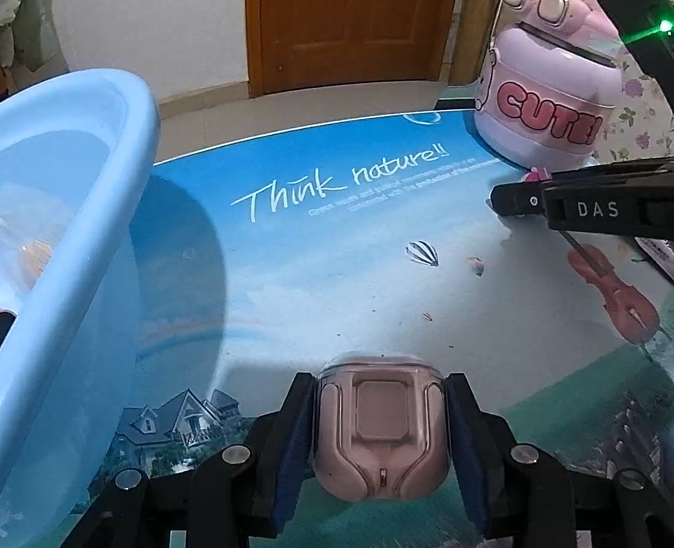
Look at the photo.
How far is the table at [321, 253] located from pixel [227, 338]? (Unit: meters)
Looks like 0.064 meters.

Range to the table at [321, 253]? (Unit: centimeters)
Roughly 18.8 centimeters from the viewpoint.

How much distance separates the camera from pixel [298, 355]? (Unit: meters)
Maybe 0.152 meters.

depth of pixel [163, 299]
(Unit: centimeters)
It's 16.9 centimeters away.

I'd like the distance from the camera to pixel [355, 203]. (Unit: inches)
8.4 inches, roughly.

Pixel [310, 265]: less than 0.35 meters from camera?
Yes

